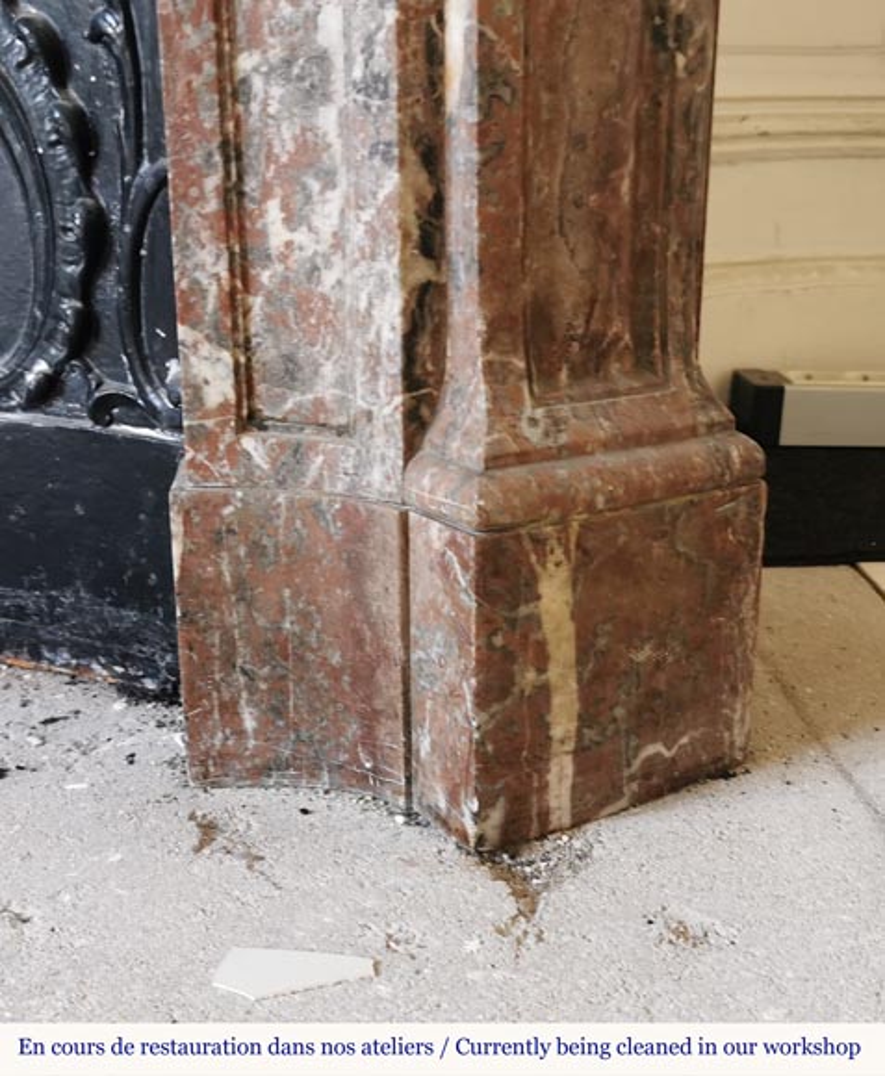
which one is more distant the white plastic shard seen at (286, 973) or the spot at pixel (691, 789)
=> spot at pixel (691, 789)
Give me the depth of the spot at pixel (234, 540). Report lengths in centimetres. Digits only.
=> 100.6
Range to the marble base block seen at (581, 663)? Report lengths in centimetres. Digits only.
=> 97.9
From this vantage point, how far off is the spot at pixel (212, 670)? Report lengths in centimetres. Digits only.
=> 102.8
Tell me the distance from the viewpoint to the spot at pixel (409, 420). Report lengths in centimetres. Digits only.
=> 96.2
